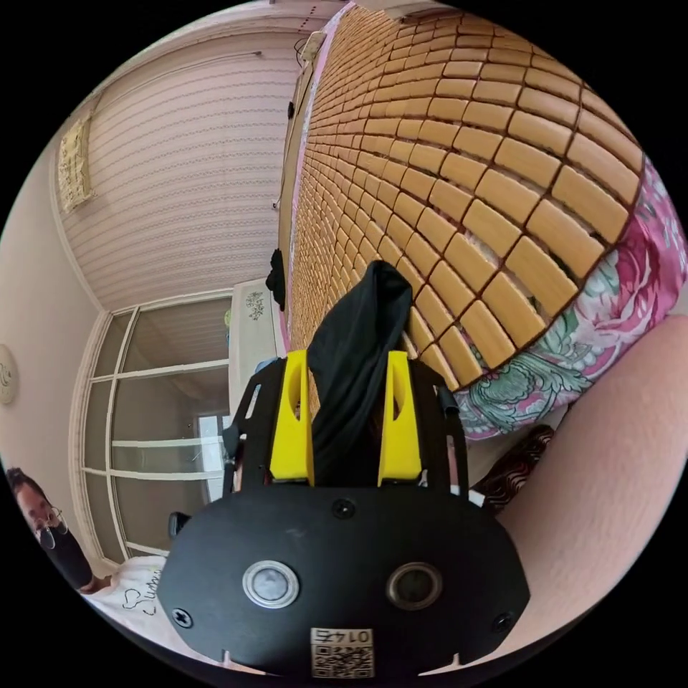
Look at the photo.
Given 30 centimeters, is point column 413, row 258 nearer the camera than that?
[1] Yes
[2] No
1
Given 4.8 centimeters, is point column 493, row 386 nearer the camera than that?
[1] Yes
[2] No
2
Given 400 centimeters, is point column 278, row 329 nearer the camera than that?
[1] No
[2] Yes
2
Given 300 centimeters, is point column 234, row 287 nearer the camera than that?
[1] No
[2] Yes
2
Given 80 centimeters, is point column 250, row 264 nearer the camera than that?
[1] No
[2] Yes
1
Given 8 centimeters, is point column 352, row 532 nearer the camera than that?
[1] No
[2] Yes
2
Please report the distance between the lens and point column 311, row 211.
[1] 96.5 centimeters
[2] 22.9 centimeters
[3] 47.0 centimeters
3
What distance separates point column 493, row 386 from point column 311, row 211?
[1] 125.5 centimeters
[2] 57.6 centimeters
2
